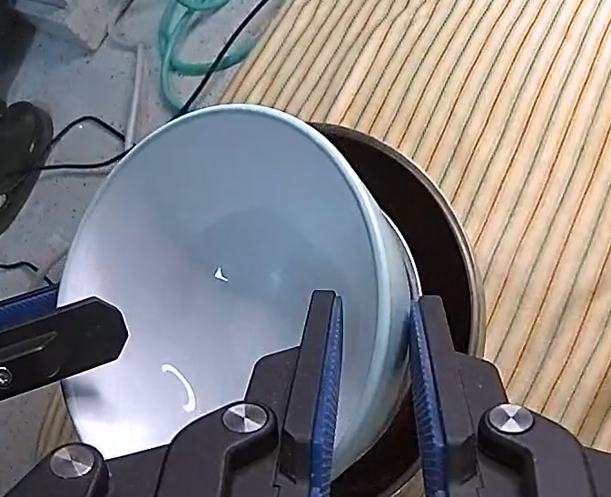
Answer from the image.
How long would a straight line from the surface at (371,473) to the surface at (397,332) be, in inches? 2.6
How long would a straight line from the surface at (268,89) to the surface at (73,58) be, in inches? 11.3
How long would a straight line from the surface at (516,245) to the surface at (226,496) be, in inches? 7.1
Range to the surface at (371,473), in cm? 15.7
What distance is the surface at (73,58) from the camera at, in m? 0.485
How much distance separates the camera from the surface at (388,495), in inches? 5.9
